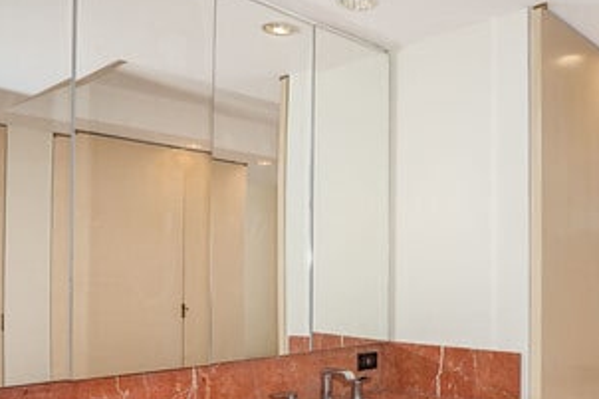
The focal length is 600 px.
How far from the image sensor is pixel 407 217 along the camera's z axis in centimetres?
271

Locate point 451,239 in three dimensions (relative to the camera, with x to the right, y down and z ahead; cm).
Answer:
(65, 17, 251)

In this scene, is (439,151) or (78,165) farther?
(439,151)

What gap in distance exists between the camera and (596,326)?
247 centimetres

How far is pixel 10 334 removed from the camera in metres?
1.81

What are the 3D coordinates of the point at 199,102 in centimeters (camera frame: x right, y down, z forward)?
(-34, -33, 226)

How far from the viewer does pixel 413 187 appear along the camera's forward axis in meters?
2.70

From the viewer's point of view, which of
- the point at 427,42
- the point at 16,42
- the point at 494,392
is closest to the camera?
the point at 16,42

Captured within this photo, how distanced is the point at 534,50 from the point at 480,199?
1.99 ft

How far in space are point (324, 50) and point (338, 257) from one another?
0.88m

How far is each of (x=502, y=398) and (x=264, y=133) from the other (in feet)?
4.62

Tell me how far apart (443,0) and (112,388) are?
1.81 meters

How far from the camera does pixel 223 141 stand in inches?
91.8

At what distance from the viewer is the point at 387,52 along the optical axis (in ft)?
9.39

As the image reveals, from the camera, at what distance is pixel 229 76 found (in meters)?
2.36

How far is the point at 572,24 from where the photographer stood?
2.45m

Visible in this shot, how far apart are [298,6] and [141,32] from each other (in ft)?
2.13

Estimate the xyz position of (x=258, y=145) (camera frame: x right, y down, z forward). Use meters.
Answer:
(-0.14, -0.20, 2.44)

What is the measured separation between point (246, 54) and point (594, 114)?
4.96ft

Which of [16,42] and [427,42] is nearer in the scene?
[16,42]

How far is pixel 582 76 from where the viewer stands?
251cm

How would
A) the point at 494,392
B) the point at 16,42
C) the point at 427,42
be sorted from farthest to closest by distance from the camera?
the point at 427,42 > the point at 494,392 > the point at 16,42
